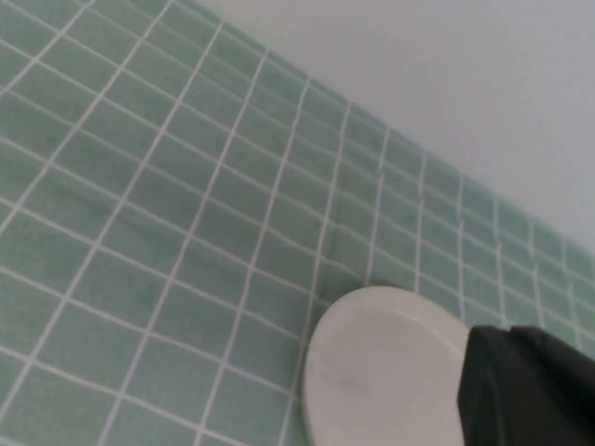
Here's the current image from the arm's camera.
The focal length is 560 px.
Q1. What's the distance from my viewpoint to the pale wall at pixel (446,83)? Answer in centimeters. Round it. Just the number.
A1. 65

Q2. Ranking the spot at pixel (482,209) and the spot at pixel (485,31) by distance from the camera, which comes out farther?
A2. spot at pixel (482,209)

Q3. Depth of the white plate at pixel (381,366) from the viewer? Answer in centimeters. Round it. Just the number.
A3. 46

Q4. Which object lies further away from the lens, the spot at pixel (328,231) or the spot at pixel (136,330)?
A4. spot at pixel (328,231)

